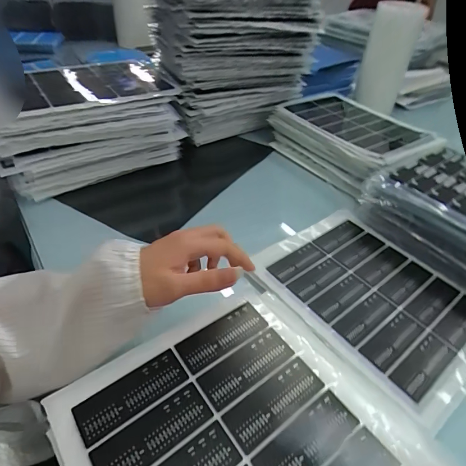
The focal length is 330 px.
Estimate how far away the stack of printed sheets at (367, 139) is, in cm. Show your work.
Edges: (268, 120), (445, 142)
True size ≈ 37.4 cm
Size in pixels = √((445 − 268)² + (142 − 120)²) = 178 px
Distance from the camera = focal length × true size ÷ size in pixels = 330 × 37.4 ÷ 178 = 69.3 cm
